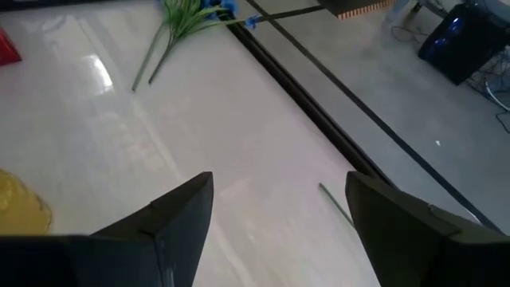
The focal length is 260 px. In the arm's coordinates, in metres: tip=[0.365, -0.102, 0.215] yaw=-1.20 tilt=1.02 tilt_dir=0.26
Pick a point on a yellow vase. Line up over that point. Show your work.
Yellow vase: at (25, 212)
Spot straight below the gripper: (228, 280)
Offset right in the image ≈ -0.174 m
Offset up in the image ≈ 0.029 m
Image right, in the arm's axes = (cos(yaw), sin(yaw)) = (cos(-1.20), sin(-1.20)) = (0.362, -0.932)
Image up, in the arm's axes = (-sin(yaw), cos(yaw)) = (0.932, 0.362)
Move = offset right · image right + offset up · image up = -0.174 · (0.362, -0.932) + 0.029 · (0.932, 0.362) = (-0.036, 0.173) m
Goal = tip + move = (0.365, -0.102) + (-0.036, 0.173) = (0.329, 0.071) m
Length of the move = √((-0.036)² + 0.173²) = 0.177 m
Lined up to begin with (within 0.02 m)? 0.177 ≥ 0.02, so no
